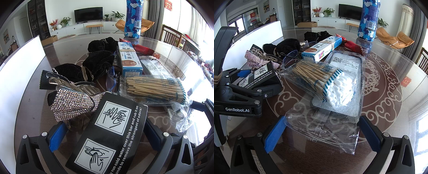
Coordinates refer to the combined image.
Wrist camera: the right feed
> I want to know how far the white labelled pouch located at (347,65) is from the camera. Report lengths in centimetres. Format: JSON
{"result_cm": 17.9}
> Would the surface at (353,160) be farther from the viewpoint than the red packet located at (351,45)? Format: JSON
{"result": false}
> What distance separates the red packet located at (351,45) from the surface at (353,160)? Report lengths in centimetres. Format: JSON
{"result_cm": 27.4}
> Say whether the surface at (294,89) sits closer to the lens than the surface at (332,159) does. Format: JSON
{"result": false}
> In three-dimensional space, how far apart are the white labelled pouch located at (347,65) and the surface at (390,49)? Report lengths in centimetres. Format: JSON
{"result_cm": 38.3}
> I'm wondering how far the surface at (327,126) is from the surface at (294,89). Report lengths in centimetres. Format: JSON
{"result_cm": 8.5}
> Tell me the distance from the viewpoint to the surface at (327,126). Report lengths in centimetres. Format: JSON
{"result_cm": 10.7}
